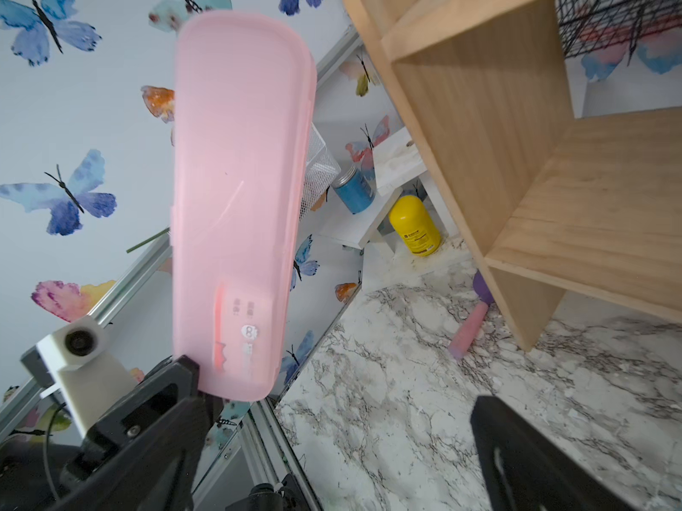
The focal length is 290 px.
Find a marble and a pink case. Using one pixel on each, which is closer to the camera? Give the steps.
Marble: pixel (622, 386), depth ≈ 33.6 cm
Pink case: pixel (244, 64), depth ≈ 14.2 cm
Comparison: 14.2 < 33.6
Closer: pink case
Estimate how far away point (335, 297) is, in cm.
75.5
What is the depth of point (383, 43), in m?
0.186
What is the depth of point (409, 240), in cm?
58.7
